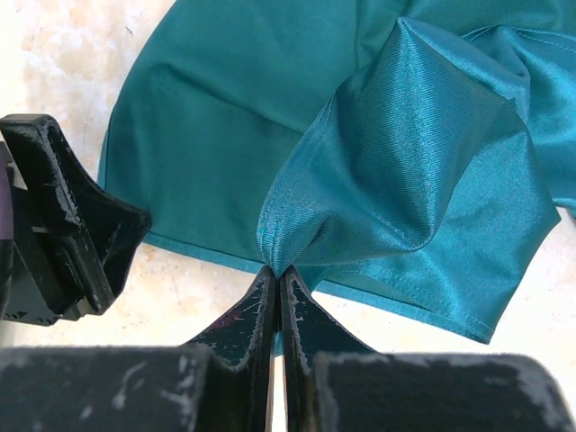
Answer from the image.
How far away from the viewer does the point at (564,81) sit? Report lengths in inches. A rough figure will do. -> 7 inches.
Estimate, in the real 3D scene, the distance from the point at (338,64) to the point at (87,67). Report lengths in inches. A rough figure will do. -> 7 inches.
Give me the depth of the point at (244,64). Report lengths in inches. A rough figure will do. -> 10 inches.
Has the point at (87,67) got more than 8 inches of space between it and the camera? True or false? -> True.
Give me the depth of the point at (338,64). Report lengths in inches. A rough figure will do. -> 9 inches.
